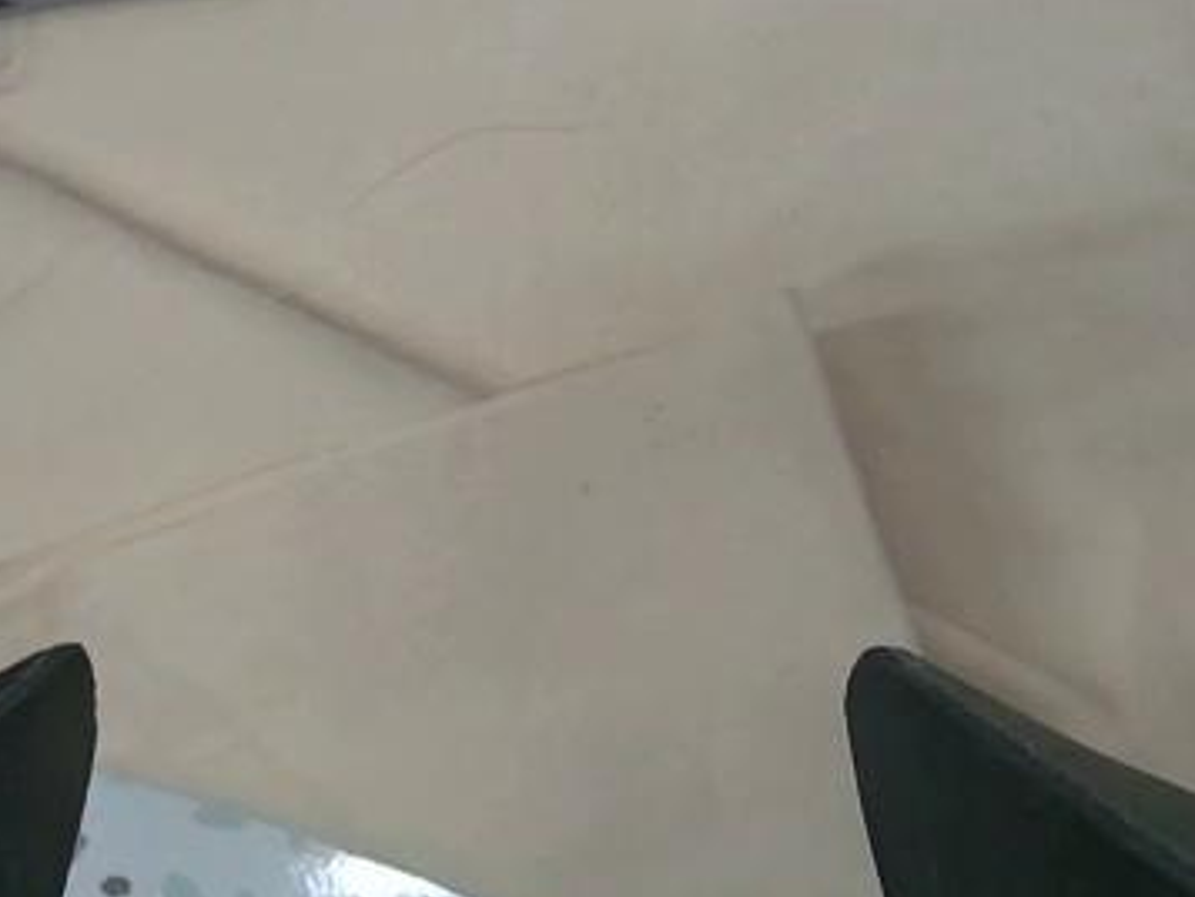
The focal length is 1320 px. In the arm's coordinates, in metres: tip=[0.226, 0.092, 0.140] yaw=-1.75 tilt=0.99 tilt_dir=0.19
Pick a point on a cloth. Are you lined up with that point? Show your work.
Cloth: at (825, 65)
Going straight down, the gripper lands at: (763, 625)
Error right in the image ≈ 0.010 m
Error up in the image ≈ 0.108 m
Image right, in the arm's axes = (cos(yaw), sin(yaw)) = (cos(-1.75), sin(-1.75)) = (-0.178, -0.984)
Image up, in the arm's axes = (-sin(yaw), cos(yaw)) = (0.984, -0.178)
Move = error right × image right + error up × image up = 0.010 × (-0.178, -0.984) + 0.108 × (0.984, -0.178) = (0.104, -0.029) m
Target = tip + move = (0.226, 0.092) + (0.104, -0.029) = (0.330, 0.063) m
Length of the move = √(0.104² + (-0.029)²) = 0.108 m
Lined up (within 0.02 m)? 0.108 ≥ 0.02, so no
